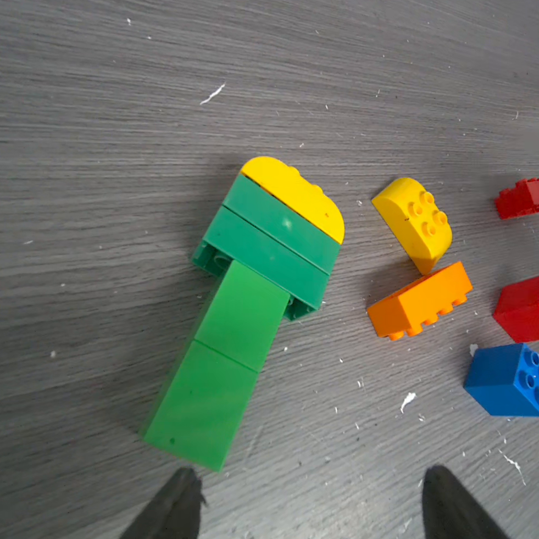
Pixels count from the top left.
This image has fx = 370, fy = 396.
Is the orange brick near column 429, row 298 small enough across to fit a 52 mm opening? Yes
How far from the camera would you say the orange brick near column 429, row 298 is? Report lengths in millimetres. Around 217 mm
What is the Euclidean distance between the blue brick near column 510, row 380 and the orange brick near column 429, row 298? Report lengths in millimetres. Around 74 mm
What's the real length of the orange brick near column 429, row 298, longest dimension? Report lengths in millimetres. Around 68 mm
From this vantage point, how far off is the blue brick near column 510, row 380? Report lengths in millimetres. Around 229 mm
